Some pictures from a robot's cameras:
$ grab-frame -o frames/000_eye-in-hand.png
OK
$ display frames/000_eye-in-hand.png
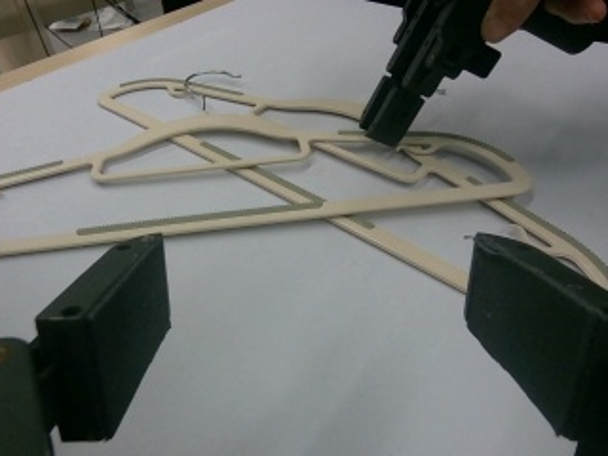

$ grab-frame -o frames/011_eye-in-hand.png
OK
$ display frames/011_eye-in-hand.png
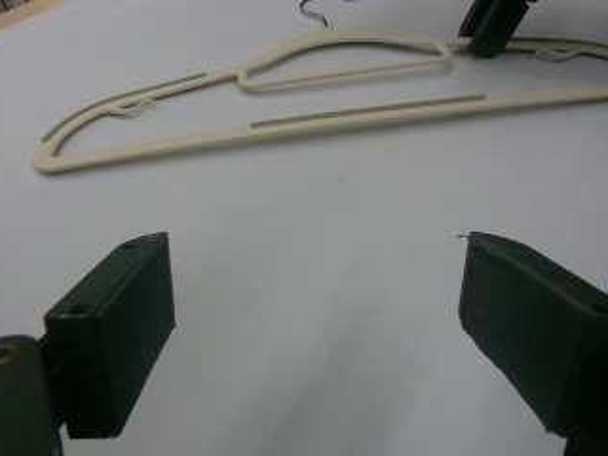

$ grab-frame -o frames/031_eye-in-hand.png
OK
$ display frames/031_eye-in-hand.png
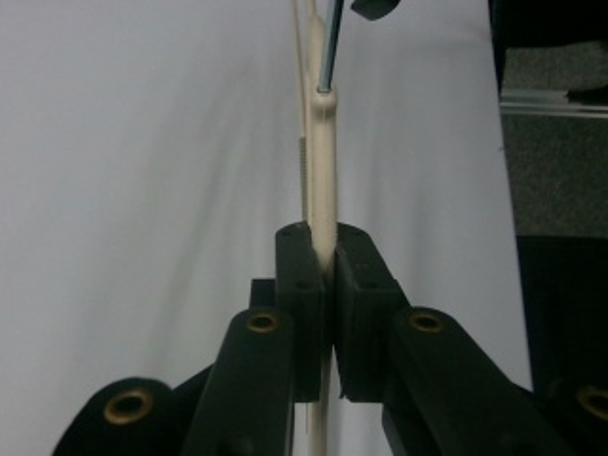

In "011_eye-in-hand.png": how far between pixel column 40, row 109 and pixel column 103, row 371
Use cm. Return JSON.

{"value_cm": 27.9}

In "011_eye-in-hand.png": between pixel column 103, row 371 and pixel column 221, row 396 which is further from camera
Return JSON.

{"value": "pixel column 221, row 396"}

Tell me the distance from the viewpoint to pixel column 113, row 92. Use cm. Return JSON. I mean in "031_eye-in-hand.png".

{"value_cm": 33.0}

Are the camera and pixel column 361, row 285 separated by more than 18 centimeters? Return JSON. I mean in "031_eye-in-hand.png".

{"value": false}

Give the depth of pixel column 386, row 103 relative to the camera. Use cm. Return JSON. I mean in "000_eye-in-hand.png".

{"value_cm": 27.8}

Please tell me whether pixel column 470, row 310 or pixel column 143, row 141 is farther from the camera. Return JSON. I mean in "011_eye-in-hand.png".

{"value": "pixel column 143, row 141"}

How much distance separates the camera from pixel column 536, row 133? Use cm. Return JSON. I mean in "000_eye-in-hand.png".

{"value_cm": 32.9}

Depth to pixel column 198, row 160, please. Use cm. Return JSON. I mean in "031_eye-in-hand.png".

{"value_cm": 28.9}

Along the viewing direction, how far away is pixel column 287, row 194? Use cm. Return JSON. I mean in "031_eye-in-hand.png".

{"value_cm": 27.1}

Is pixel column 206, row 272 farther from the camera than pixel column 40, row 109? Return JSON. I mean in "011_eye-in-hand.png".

{"value": false}

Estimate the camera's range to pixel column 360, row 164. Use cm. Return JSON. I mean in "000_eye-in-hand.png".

{"value_cm": 29.3}

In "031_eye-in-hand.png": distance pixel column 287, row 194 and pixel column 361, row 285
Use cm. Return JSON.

{"value_cm": 19.5}

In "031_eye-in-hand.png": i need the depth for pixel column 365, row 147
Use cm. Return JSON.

{"value_cm": 28.9}

